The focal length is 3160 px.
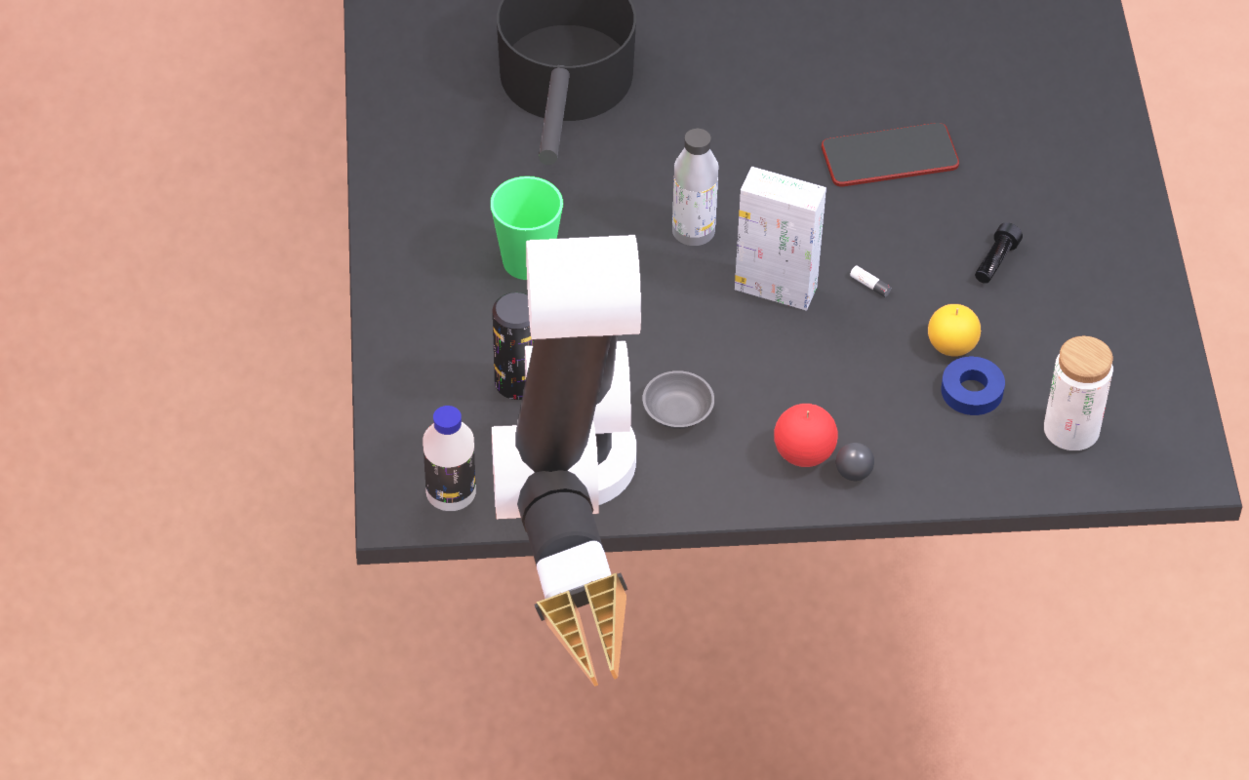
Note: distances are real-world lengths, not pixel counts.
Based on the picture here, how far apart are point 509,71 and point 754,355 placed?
0.497m

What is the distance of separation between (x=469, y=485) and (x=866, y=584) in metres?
1.109

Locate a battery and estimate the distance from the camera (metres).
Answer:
(870,281), 3.691 metres

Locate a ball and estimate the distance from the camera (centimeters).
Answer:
(855, 461), 349.4 centimeters

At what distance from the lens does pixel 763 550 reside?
14.691 ft

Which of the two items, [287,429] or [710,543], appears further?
[287,429]

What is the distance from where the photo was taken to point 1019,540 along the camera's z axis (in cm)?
449.4

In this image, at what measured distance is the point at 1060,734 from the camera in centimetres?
429.2

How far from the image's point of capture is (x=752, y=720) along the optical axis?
430.0cm

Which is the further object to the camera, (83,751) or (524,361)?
(83,751)

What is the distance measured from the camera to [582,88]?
12.530 ft

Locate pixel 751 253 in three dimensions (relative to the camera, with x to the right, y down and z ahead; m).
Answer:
(0.146, -0.158, 3.636)

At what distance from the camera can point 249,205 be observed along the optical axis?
15.991 feet

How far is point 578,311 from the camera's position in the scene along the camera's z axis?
3133 millimetres

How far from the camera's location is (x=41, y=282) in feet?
15.654

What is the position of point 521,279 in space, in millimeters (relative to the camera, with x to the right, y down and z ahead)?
(-121, -130, 3703)

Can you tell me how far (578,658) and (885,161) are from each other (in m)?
0.919

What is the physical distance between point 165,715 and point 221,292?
753mm

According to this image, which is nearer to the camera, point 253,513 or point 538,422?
point 538,422
